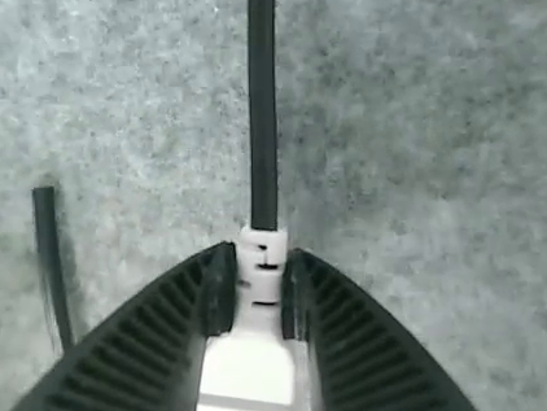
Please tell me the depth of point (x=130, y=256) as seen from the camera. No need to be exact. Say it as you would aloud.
Seventeen centimetres.

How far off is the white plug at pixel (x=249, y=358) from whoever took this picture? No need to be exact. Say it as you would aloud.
Thirteen centimetres.

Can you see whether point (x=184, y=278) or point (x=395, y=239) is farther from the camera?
Point (x=395, y=239).

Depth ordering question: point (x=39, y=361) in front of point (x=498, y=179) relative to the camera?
Nope.

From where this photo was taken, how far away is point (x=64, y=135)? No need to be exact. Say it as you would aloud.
Sixteen centimetres.

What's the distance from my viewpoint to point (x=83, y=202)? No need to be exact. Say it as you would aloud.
Seventeen centimetres.

